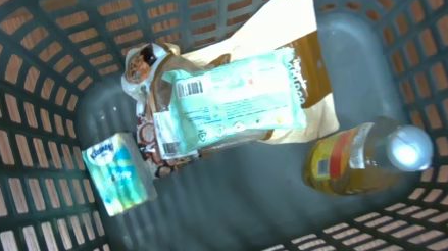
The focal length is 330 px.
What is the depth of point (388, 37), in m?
0.362
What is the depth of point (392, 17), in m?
0.346
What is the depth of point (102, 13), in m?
0.265
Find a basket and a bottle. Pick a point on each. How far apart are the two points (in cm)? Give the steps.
Basket: at (9, 98), depth ≈ 25.1 cm
Bottle: at (358, 159), depth ≈ 24.7 cm
Offset across the image ≈ 26.8 cm
Depth offset = 25.1 − 24.7 = 0.4 cm
Straight-line distance = √(offset across the image² + depth offset²) = √(26.8² + 0.4²) = 26.8 cm
